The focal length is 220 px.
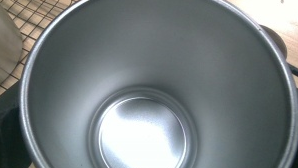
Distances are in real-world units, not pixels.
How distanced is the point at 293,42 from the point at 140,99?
0.564ft

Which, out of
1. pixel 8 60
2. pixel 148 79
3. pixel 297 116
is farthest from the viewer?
pixel 8 60

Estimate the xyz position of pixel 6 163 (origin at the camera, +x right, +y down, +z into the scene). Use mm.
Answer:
(-41, 23, 60)

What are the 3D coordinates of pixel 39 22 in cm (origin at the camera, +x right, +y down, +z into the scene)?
(-10.4, -5.8, 19.4)

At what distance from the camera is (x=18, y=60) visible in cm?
17.7

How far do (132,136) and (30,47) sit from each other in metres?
0.138

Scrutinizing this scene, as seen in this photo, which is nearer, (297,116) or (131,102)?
(297,116)

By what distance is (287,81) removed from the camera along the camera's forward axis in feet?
0.232

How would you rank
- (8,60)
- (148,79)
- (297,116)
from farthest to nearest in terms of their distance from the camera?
(8,60) → (148,79) → (297,116)

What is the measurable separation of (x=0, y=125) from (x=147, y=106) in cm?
7.2

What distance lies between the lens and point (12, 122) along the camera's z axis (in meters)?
0.061

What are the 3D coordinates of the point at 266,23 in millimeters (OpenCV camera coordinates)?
(112, -59, 216)

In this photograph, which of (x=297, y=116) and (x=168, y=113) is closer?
(x=297, y=116)

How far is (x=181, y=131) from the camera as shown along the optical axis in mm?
111

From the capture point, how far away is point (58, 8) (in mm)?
201

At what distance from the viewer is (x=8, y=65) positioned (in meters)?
0.166

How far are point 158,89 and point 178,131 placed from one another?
23 millimetres

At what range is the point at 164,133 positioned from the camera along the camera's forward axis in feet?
0.363

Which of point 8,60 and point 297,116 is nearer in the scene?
point 297,116

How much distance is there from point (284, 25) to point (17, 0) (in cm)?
26.3

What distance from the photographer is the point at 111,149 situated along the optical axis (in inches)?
4.12

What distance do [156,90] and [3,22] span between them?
5.09 inches

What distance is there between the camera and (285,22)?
0.218 m
